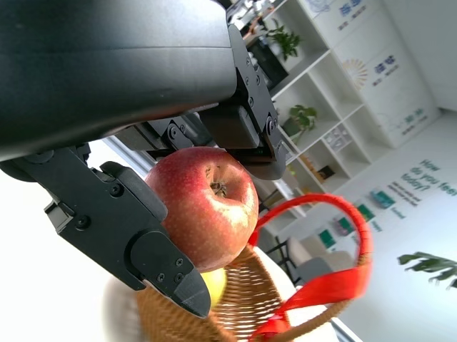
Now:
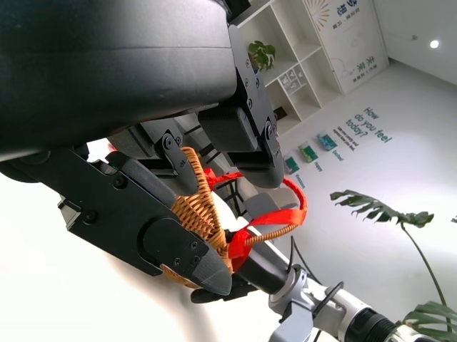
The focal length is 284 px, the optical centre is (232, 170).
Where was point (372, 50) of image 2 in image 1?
[419, 102]
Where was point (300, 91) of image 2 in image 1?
[347, 148]
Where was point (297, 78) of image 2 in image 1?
[341, 135]
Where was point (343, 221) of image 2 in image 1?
[418, 291]
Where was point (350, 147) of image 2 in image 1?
[411, 203]
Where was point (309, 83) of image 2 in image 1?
[355, 140]
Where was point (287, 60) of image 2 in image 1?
[329, 120]
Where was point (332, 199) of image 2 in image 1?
[401, 263]
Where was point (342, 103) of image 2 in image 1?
[394, 157]
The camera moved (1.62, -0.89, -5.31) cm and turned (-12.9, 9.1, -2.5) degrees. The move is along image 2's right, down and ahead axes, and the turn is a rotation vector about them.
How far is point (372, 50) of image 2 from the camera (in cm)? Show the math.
Same point in image 1: (419, 102)
Lens distortion: small
Corrected for the turn = (419, 102) rotated by (12.9, -9.1, 2.5) degrees = (375, 46)
Disparity in y = 46 - 50 = -4 px, too small to triangulate
Depth ≈ 359.1 cm
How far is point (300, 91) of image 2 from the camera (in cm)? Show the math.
Same point in image 1: (347, 148)
Lens distortion: small
Corrected for the turn = (347, 148) rotated by (12.9, -9.1, 2.5) degrees = (303, 88)
Disparity in x = 303 - 300 = 3 px, too small to triangulate
Depth ≈ 402.9 cm
